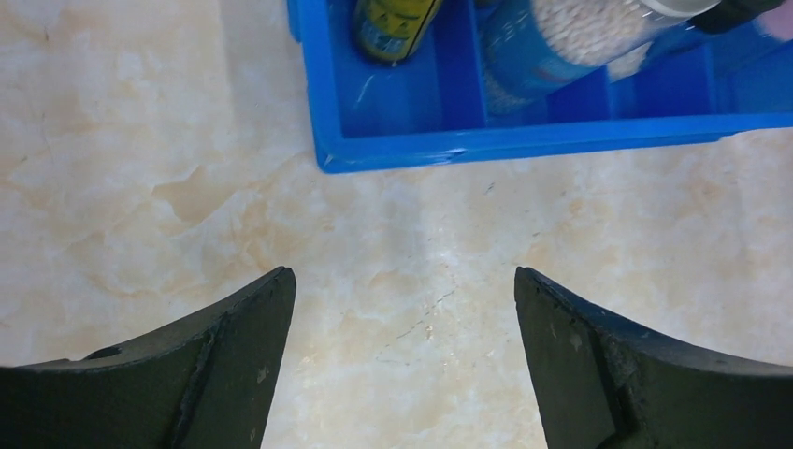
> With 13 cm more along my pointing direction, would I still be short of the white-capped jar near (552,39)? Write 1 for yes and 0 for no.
0
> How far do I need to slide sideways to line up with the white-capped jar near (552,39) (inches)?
2.7 in right
